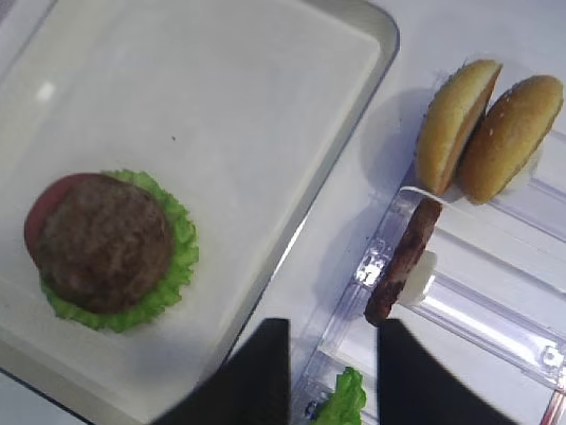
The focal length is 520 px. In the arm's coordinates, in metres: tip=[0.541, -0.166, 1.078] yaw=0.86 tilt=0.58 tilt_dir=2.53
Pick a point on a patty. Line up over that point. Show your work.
Patty: at (105, 244)
Where the gripper would land: (356, 342)
Offset right in the image ≈ -0.171 m
Offset up in the image ≈ 0.065 m
Image right, in the arm's axes = (cos(yaw), sin(yaw)) = (cos(0.86), sin(0.86)) = (0.652, 0.758)
Image up, in the arm's axes = (-sin(yaw), cos(yaw)) = (-0.758, 0.652)
Move = offset right * image right + offset up * image up = -0.171 * (0.652, 0.758) + 0.065 * (-0.758, 0.652) = (-0.161, -0.087) m
Goal = tip + move = (0.541, -0.166) + (-0.161, -0.087) = (0.380, -0.253) m
Length of the move = sqrt((-0.161)^2 + (-0.087)^2) = 0.183 m
Lined up already (within 0.02 m)? 0.183 >= 0.02, so no
